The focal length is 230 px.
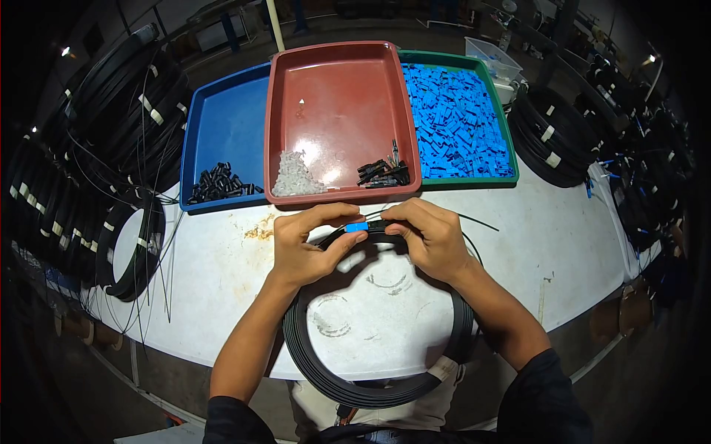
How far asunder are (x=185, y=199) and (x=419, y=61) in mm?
601

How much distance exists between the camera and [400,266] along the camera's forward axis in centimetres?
34.6

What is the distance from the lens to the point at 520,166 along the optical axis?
0.419 meters

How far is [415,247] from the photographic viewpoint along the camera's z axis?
0.257 metres

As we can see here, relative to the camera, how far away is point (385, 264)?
35.0cm

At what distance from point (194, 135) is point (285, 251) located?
1.398 feet

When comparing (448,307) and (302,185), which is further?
(302,185)

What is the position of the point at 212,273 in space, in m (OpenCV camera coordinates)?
(-0.256, 0.090, 0.352)

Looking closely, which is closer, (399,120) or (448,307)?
(448,307)

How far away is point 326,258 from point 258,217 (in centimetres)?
21.4

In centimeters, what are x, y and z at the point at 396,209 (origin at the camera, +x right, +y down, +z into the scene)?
(4.7, -1.6, 24.7)

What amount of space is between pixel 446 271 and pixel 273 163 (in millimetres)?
332

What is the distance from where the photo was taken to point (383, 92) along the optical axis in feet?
1.363

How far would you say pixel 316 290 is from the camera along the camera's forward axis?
1.094 feet

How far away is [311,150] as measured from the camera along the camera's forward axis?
0.418 m

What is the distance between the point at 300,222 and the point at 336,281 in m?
0.147

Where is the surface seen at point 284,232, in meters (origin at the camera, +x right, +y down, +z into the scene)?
(-0.071, 0.008, 0.226)

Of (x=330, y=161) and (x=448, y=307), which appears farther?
(x=330, y=161)

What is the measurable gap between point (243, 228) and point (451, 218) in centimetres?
34.7

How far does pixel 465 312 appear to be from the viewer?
0.273m

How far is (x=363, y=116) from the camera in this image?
0.420m
